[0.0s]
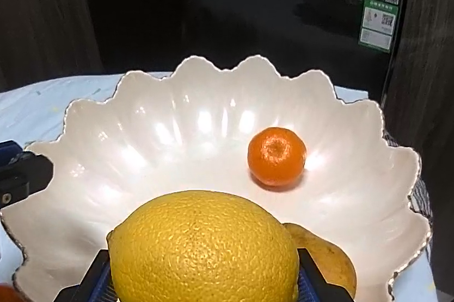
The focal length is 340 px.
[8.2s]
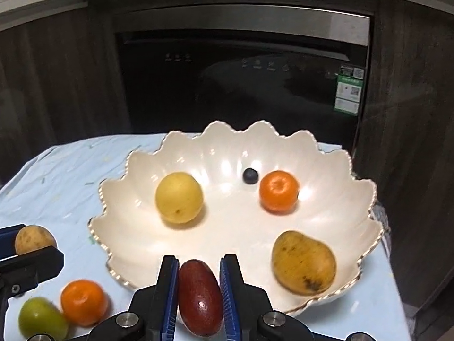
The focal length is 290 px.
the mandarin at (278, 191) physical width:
1.8 in.
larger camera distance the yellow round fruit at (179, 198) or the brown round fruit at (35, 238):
The yellow round fruit.
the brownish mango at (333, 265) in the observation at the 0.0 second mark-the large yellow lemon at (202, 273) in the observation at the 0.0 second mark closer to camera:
The large yellow lemon.
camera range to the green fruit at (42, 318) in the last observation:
8.1 in.
